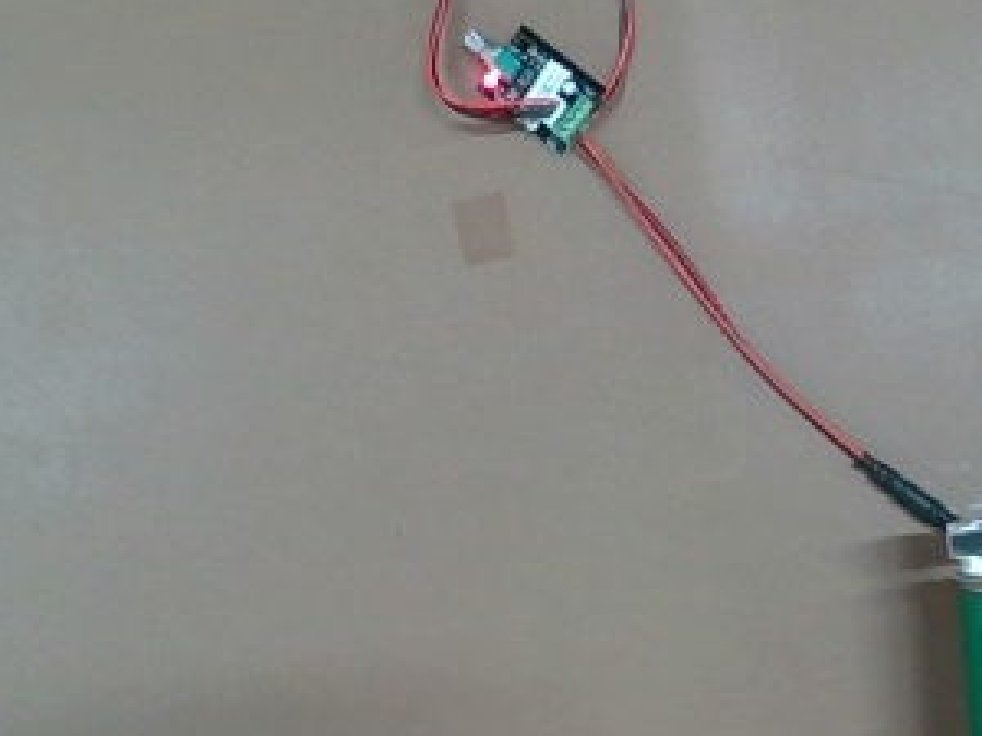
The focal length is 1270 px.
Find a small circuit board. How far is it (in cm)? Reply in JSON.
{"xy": [525, 70], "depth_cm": 55.9}
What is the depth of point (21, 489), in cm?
59.5
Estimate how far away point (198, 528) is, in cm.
59.4
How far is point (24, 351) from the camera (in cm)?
58.8
